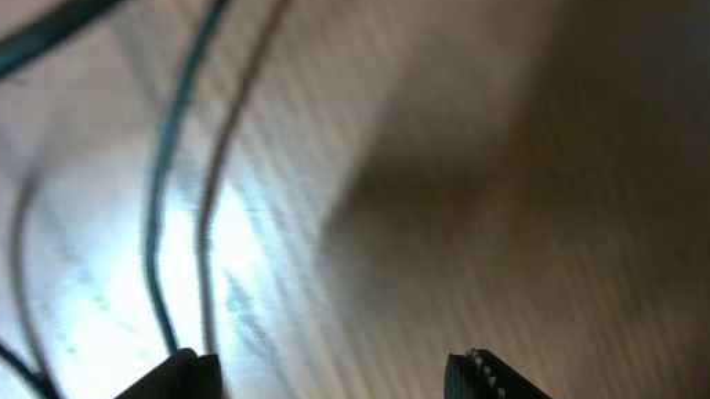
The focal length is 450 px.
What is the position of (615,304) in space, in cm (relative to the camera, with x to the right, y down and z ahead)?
(8.5, 3.4, 14.8)

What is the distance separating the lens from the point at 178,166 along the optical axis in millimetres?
145

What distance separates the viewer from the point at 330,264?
0.149m

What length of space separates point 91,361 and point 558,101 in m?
0.181

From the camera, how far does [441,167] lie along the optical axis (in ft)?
0.472

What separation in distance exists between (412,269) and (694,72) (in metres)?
0.103

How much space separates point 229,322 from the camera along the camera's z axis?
5.98 inches

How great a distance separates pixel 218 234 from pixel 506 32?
4.33 inches

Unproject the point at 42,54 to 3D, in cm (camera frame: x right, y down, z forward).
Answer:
(-10.2, -4.7, 14.1)

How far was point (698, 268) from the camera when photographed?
146 millimetres

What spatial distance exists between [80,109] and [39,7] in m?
0.034

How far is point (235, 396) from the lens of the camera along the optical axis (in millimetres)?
156

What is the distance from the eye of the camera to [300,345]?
0.153 meters

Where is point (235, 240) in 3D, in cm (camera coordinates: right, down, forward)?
(-4.0, 1.4, 14.8)

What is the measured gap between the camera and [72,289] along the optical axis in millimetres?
152

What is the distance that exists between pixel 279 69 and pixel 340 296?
76 mm

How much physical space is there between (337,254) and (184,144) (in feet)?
0.203

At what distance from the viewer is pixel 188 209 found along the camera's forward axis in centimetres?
14.7
